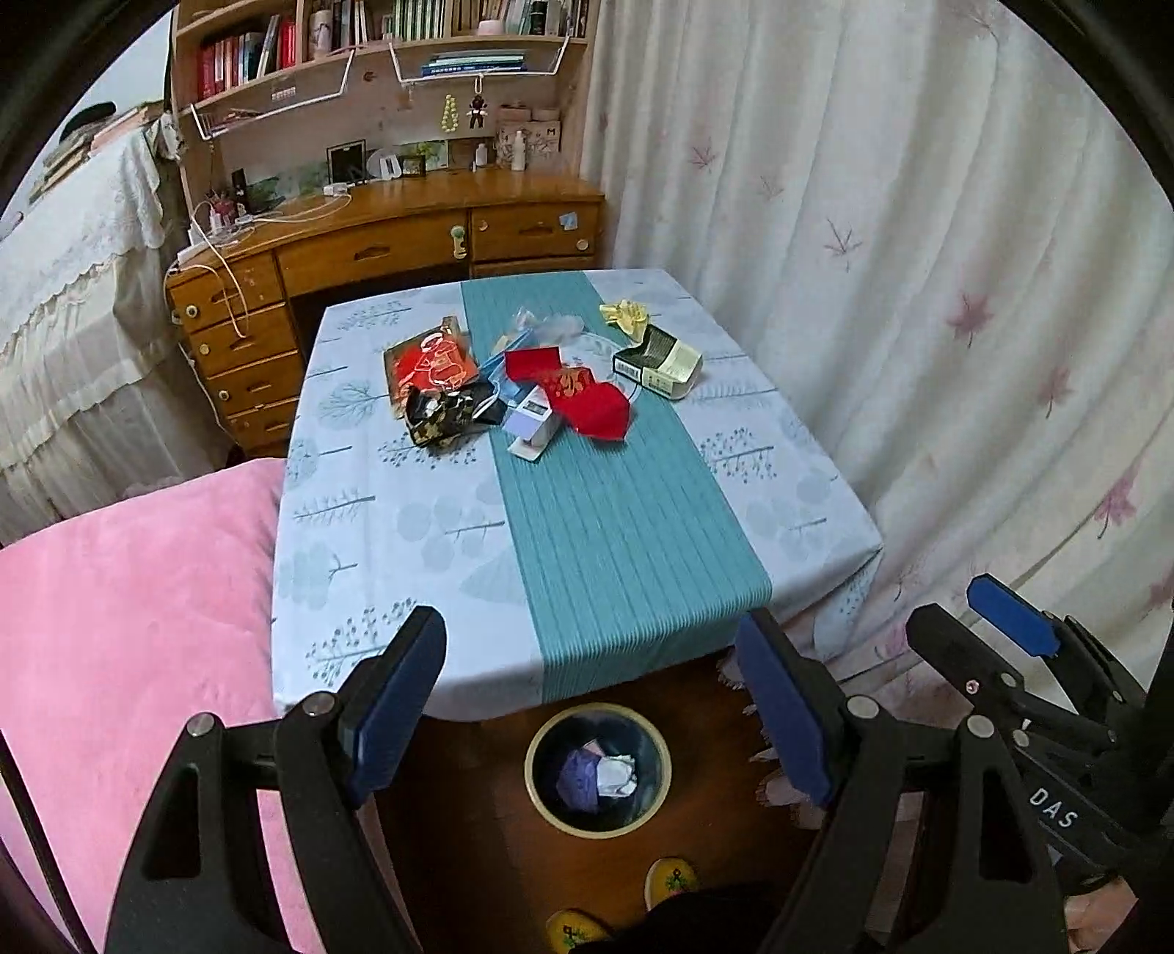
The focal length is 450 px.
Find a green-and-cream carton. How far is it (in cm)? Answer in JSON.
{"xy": [657, 363], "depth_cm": 57.4}
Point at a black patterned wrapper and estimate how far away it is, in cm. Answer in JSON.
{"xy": [448, 414], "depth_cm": 45.0}
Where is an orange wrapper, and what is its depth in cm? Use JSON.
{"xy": [430, 363], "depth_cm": 52.2}
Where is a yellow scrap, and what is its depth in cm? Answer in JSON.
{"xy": [624, 314], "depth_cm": 62.6}
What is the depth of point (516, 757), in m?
0.844
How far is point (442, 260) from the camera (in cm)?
97.9
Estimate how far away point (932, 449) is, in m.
0.390
